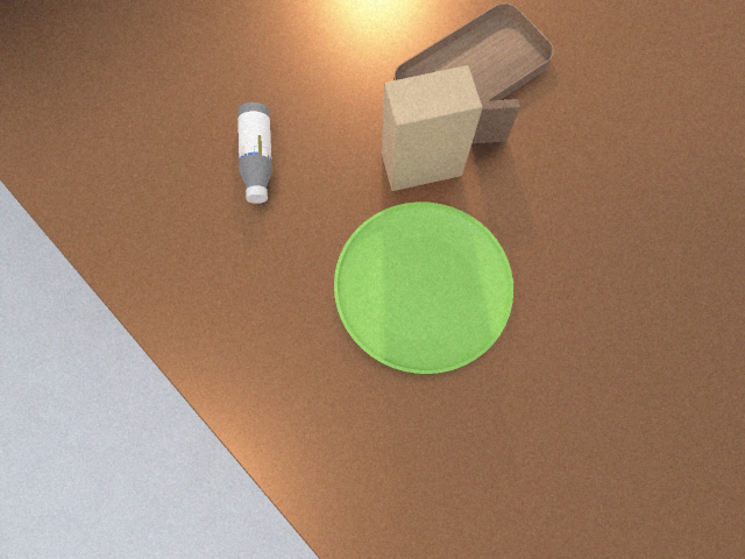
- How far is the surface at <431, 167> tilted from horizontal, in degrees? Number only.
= 90
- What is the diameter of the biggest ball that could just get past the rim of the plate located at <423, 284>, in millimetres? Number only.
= 236
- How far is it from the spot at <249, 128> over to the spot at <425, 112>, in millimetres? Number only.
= 281
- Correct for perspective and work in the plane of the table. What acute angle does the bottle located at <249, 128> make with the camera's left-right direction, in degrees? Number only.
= 85
